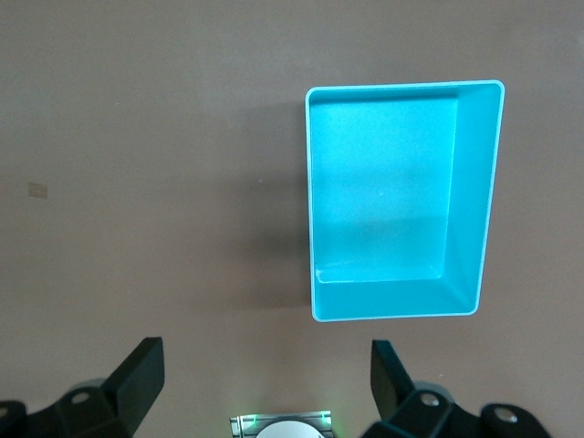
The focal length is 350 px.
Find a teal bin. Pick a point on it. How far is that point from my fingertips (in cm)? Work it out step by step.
Where the fingertips would meet: pixel (270, 349), depth ≈ 16.4 cm
Teal bin: pixel (474, 210), depth ≈ 49.2 cm
Forward = object depth - fingertip depth = 49.2 - 16.4 = 32.8 cm
Right of the fingertips ≈ 26.4 cm
Down from the fingertips ≈ -7.4 cm
Distance = sqrt(forward^2 + right^2 + down^2) = sqrt(32.8^2 + 26.4^2 + (-7.4)^2) = 42.7 cm
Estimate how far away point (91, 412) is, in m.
0.100
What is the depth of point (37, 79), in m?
0.507
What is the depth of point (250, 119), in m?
0.525
